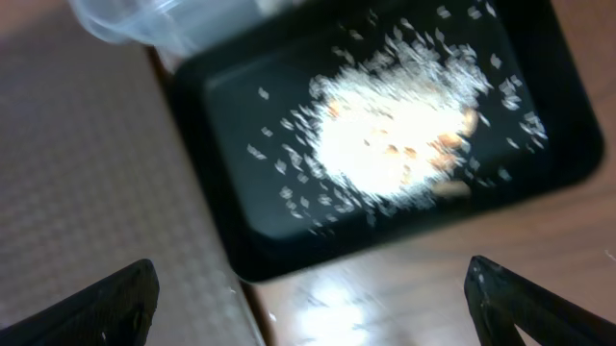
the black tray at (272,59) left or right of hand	left
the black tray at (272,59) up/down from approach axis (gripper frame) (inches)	up: 1.9
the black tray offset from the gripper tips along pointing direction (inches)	8.5
